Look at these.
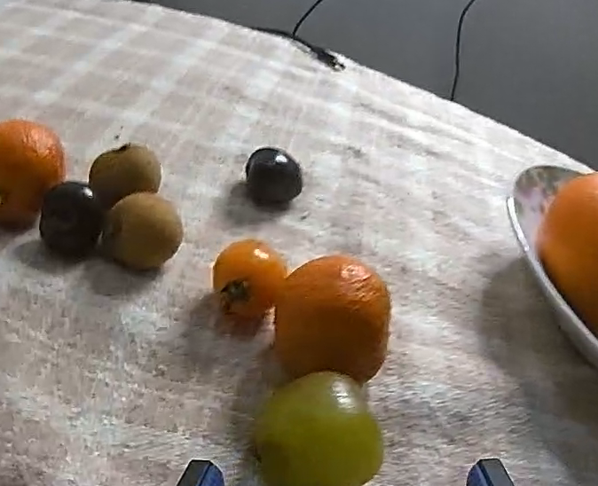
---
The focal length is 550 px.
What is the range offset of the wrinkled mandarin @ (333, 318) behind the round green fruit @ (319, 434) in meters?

~0.023 meters.

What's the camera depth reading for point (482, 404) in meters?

~0.172 meters.

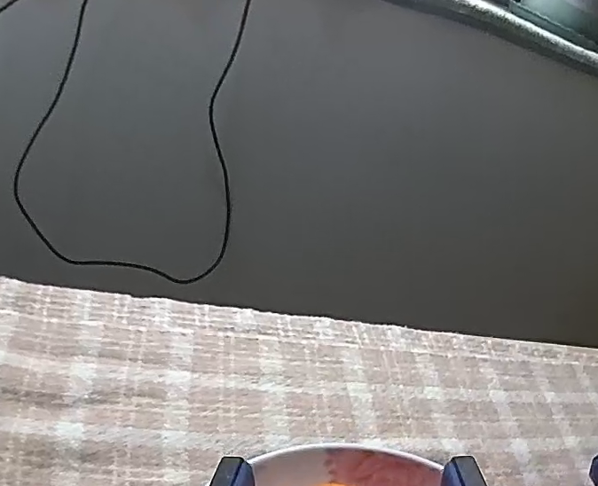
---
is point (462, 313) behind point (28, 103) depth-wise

Yes.

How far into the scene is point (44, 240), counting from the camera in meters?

~0.545 meters.

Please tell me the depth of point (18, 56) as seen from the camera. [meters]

~0.430 meters.

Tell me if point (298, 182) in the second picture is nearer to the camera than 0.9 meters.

Yes.

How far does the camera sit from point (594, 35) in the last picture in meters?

~0.551 meters.

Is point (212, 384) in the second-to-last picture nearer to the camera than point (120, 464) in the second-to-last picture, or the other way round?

Point (120, 464) in the second-to-last picture.

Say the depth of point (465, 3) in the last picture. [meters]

~0.482 meters.

